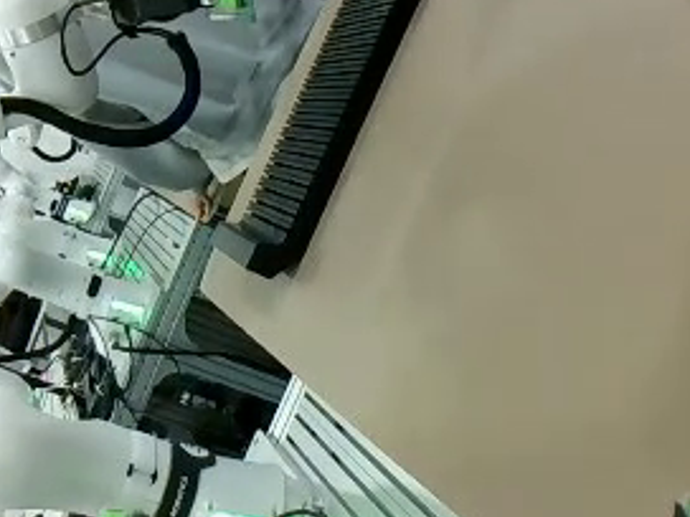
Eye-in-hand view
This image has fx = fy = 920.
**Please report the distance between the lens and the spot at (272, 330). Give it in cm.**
88.8

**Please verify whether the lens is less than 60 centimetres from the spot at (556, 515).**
yes

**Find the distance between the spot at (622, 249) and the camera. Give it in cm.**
47.1

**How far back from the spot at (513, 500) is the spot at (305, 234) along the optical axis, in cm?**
42.2

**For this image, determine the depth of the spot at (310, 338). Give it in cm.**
79.8

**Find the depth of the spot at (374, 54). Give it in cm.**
88.6

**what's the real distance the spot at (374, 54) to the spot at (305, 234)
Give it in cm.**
19.1

